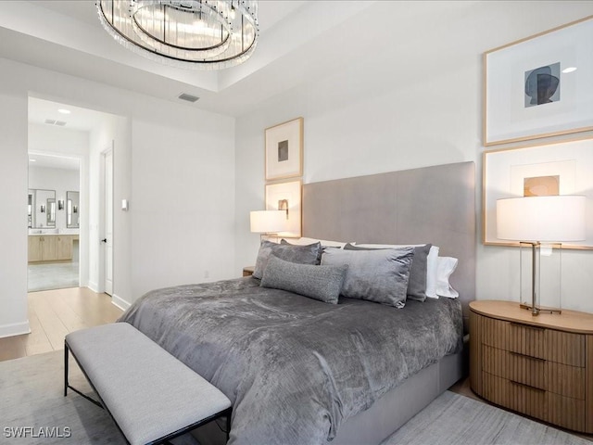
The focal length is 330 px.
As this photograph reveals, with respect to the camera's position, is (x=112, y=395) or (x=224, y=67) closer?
(x=112, y=395)

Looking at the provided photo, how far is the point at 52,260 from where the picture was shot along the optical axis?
9.28 metres

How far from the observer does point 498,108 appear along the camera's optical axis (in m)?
2.47

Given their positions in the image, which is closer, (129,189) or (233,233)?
(129,189)

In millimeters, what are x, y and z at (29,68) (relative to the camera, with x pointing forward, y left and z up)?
(3492, 2835, 1636)

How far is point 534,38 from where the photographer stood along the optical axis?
2314mm

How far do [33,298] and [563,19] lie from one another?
6.81 meters

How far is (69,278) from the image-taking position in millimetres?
6695

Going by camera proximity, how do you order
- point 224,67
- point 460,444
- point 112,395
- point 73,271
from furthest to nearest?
point 73,271
point 224,67
point 460,444
point 112,395

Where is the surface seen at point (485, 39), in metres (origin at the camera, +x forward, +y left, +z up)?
(2.55, -1.46, 1.42)

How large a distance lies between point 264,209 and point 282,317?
2812mm

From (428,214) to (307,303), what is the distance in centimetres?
132

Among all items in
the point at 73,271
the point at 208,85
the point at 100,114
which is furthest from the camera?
the point at 73,271

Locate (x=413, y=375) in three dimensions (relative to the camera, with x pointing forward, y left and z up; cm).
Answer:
(193, -69, -90)

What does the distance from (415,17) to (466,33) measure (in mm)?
430

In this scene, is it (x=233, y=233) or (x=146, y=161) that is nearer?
(x=146, y=161)

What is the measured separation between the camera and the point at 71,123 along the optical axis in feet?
18.0

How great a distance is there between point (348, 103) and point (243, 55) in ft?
4.87

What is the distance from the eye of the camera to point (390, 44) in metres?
3.08

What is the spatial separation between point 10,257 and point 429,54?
4564mm

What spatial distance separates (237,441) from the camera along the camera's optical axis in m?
1.23

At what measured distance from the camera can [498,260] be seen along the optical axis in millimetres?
2471

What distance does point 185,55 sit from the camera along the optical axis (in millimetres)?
2396
